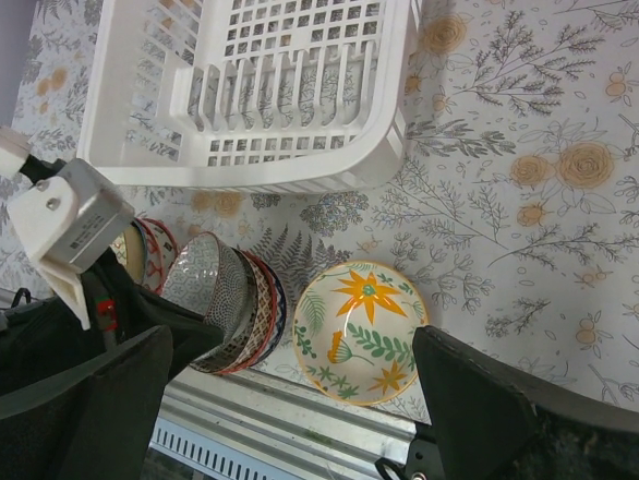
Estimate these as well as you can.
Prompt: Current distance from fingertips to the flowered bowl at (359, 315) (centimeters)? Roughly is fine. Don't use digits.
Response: Twenty-seven centimetres

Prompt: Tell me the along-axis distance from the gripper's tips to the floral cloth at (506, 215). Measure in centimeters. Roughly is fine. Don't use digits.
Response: Nineteen centimetres

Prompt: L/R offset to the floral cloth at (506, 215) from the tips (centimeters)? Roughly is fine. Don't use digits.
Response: Right by nineteen centimetres

